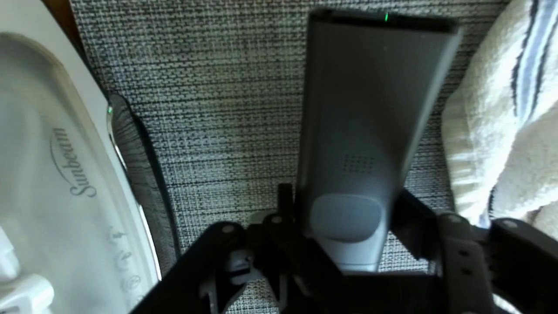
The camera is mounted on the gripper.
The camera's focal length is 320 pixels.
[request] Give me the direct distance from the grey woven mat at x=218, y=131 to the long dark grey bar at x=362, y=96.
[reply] 8.4 centimeters
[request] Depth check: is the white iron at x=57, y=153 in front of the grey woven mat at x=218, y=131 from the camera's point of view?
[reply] yes
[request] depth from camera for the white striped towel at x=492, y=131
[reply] 15.0 centimeters
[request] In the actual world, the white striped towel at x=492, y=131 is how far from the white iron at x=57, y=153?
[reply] 18.7 centimeters
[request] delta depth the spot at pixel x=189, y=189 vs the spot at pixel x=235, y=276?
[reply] 6.4 centimeters
